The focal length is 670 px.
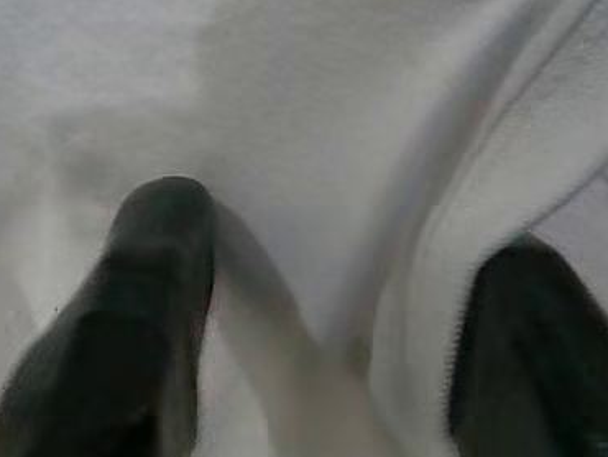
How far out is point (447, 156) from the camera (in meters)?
0.077

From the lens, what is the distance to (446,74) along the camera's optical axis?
0.244 ft

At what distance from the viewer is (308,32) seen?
0.081 meters

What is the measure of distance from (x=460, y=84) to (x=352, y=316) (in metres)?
0.036

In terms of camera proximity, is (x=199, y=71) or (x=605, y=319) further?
(x=199, y=71)

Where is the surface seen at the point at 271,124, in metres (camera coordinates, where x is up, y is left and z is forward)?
(0.014, 0.004, 0.087)

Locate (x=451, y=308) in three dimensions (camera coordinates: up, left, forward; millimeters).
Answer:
(-9, -16, 75)

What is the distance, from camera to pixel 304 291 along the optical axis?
0.316ft

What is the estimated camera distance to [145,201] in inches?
3.02

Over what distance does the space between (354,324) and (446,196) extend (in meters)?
0.026

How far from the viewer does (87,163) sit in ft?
0.338

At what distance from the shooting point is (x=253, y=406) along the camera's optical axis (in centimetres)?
10.8

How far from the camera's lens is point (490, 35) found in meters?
0.072

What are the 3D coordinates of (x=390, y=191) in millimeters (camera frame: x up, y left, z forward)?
(5, -11, 82)

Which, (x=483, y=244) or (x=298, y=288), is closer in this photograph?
(x=483, y=244)

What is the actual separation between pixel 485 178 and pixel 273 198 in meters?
0.030

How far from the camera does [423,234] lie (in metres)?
0.080

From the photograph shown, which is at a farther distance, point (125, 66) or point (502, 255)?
point (125, 66)

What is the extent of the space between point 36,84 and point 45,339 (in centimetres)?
4.9

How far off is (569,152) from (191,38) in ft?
0.161
